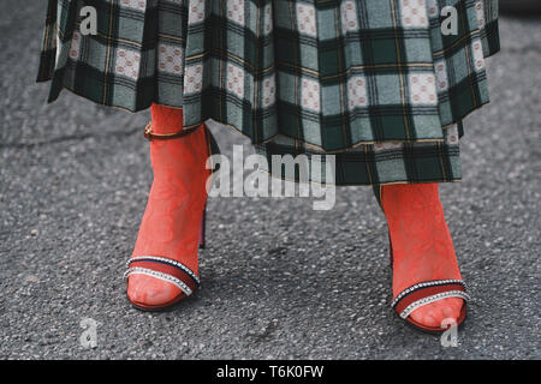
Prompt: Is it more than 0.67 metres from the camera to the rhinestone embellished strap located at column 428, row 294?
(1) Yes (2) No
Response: 1

